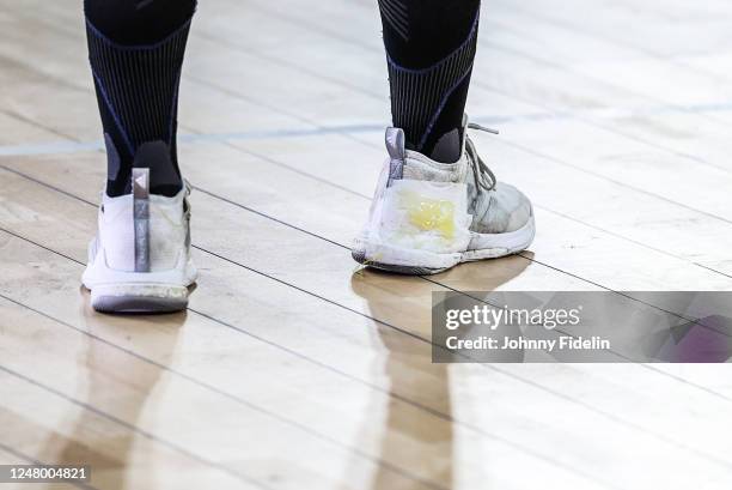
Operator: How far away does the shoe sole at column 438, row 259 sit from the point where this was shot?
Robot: It's roughly 2.04 m from the lens.
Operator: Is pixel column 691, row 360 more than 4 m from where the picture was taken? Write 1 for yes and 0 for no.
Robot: 0
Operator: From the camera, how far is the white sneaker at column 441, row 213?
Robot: Looks like 2.05 m.
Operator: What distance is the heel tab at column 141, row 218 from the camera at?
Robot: Roughly 1.93 m.
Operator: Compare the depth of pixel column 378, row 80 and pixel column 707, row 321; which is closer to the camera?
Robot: Pixel column 707, row 321 is closer to the camera.
